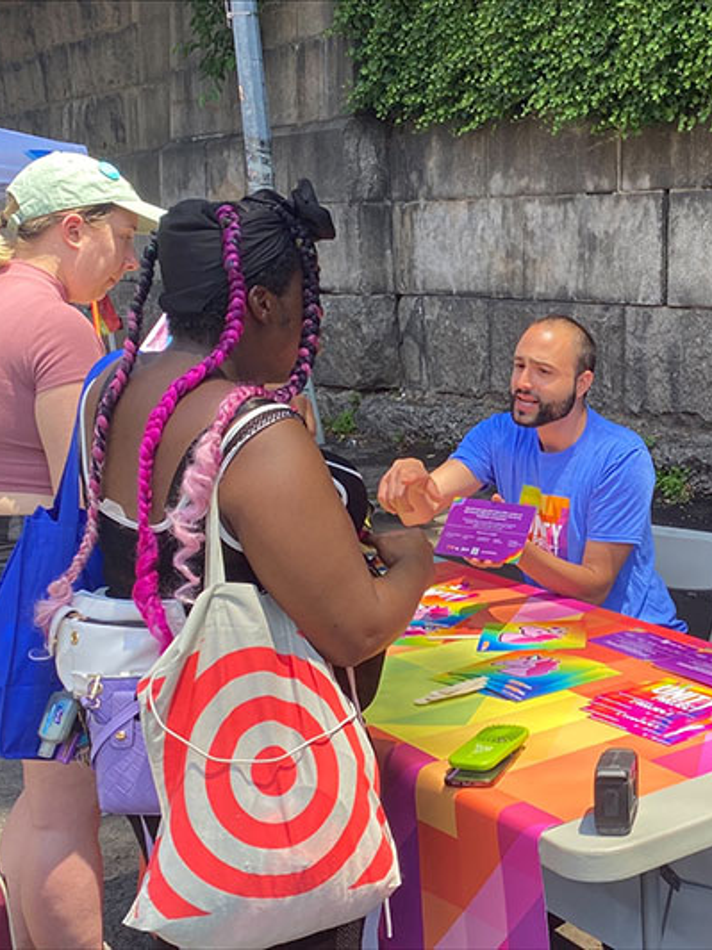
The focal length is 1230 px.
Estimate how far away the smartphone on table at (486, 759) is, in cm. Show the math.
Opposite edges: (451, 786), (519, 725)
Physical size ≈ 15.1 cm
Size in pixels = √((519 − 451)² + (786 − 725)²) = 91 px
Distance from the camera = focal length × physical size ÷ size in pixels = 1230 × 15.1 ÷ 91 = 204.1 cm
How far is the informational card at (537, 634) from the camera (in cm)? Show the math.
Opposite edges: (478, 639), (585, 634)
Physical size ≈ 24.5 cm
Size in pixels = √((585 − 478)² + (639 − 634)²) = 107 px
Distance from the camera = focal length × physical size ÷ size in pixels = 1230 × 24.5 ÷ 107 = 281.6 cm
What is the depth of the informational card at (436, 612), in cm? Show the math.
Opposite edges: (403, 644), (467, 584)
Physical size ≈ 21.9 cm
Size in pixels = √((467 − 403)² + (644 − 584)²) = 88 px
Distance from the camera = focal length × physical size ÷ size in pixels = 1230 × 21.9 ÷ 88 = 306.1 cm
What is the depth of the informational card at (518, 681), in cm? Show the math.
Opposite edges: (442, 681), (614, 673)
Physical size ≈ 35.5 cm
Size in pixels = √((614 − 442)² + (681 − 673)²) = 172 px
Distance from the camera = focal length × physical size ÷ size in pixels = 1230 × 35.5 ÷ 172 = 253.9 cm
